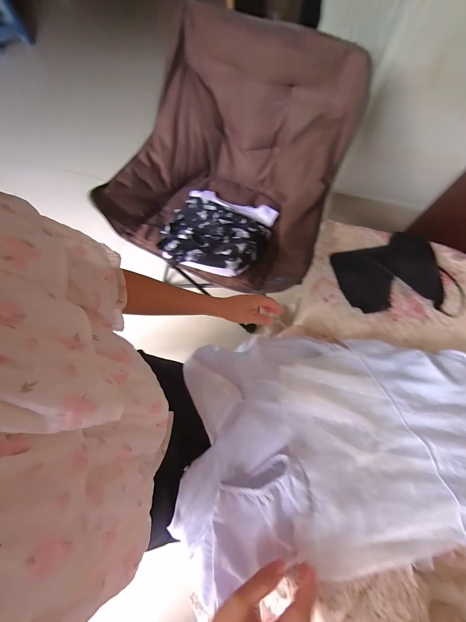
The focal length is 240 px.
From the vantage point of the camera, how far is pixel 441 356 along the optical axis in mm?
427

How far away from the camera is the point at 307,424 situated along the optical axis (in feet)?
1.26

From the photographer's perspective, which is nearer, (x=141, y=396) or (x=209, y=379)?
(x=141, y=396)

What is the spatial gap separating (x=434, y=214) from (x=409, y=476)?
80.5cm

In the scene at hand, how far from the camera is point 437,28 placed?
53.4cm

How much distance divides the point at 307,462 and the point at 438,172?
974 mm

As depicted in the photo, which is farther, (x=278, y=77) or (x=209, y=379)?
(x=278, y=77)

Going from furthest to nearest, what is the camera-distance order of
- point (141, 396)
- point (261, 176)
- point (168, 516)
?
point (261, 176)
point (168, 516)
point (141, 396)

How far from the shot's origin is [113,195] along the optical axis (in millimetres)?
627

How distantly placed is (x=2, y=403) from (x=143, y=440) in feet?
0.57

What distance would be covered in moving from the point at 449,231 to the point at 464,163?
220 mm

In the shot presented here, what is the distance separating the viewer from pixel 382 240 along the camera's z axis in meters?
0.59

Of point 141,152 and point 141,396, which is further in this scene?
point 141,152

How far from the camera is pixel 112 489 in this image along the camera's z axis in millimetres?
223

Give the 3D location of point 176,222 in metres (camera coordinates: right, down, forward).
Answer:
(-0.165, -0.262, 0.694)

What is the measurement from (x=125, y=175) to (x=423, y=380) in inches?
31.84

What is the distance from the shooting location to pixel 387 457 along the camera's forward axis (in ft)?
1.18

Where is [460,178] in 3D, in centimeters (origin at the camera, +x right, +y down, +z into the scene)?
(69.1, -40.1, 71.7)

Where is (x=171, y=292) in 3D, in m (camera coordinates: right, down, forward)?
(-0.110, -0.034, 0.422)

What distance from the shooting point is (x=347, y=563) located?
0.31 m

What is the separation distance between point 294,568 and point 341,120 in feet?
2.73

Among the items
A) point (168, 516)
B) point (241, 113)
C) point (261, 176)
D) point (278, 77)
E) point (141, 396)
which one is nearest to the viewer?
point (141, 396)

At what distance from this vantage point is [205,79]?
1.941ft
